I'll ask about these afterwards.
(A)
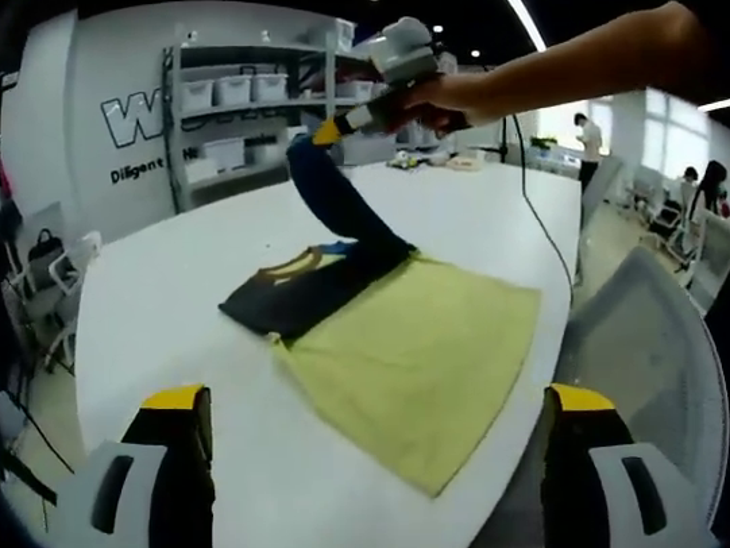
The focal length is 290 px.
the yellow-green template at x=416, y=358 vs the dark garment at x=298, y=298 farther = The dark garment
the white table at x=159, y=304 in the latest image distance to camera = 41.8 centimeters
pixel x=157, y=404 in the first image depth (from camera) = 7.6 centimeters
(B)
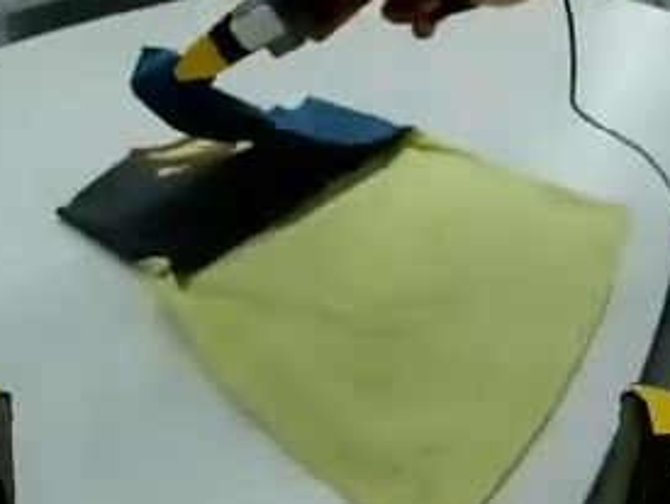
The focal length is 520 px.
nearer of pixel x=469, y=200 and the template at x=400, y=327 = The template at x=400, y=327
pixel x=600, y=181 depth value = 48.4 centimeters
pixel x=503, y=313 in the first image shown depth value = 38.0 centimeters
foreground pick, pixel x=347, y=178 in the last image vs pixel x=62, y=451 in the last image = Pixel x=62, y=451 in the last image
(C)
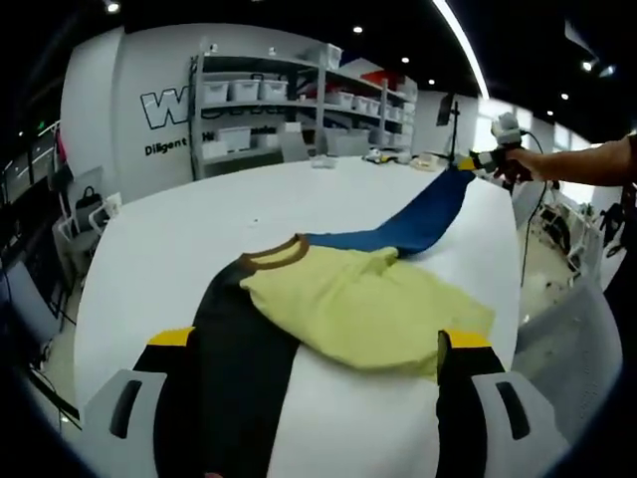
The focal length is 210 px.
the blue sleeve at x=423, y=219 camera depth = 43.1 centimeters
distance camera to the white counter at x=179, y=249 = 37.7 centimeters
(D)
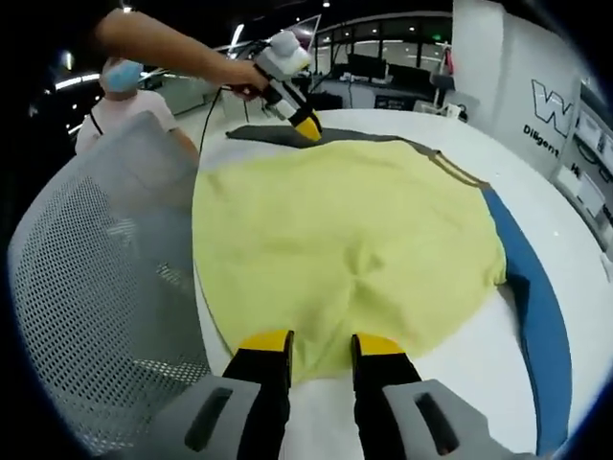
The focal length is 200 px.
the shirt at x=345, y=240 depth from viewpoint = 18.0 centimeters
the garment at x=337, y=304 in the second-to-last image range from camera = 26.8 centimeters
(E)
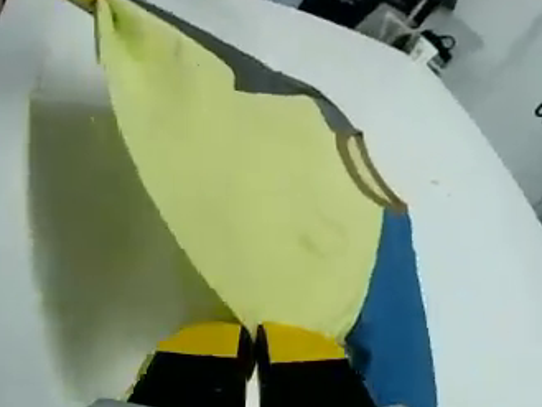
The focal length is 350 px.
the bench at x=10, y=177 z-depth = 20.0 centimeters
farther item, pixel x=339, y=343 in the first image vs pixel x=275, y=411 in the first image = Pixel x=339, y=343 in the first image
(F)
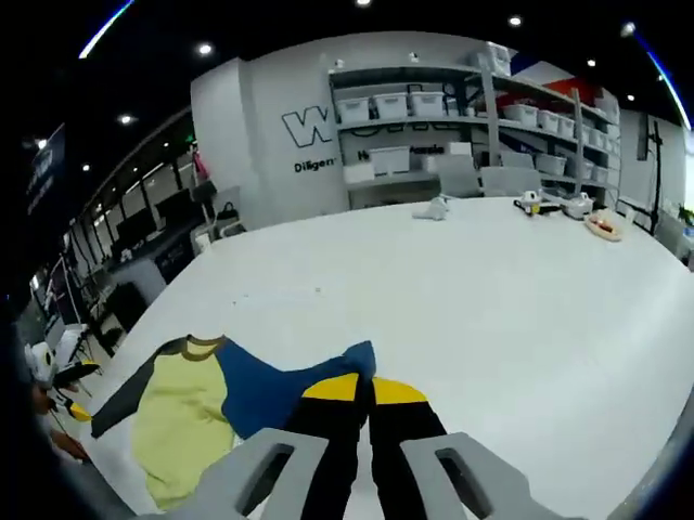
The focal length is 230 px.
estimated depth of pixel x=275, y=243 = 83.8 centimeters
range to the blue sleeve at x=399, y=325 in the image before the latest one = 31.2 centimeters
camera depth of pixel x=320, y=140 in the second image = 50.8 centimeters
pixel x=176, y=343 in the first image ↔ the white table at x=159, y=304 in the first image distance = 13.4 centimeters
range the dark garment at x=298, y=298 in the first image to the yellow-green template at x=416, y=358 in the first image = 20.3 centimeters
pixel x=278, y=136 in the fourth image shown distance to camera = 37.5 centimeters
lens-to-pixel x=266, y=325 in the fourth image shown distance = 12.8 centimeters
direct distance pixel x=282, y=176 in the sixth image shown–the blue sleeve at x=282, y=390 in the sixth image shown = 258.3 centimeters
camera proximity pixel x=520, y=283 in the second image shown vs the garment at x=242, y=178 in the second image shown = Pixel x=520, y=283 in the second image shown
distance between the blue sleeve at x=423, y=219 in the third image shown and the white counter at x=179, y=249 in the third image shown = 53.5 centimeters
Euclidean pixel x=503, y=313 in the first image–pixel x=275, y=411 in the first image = 32.7 centimeters
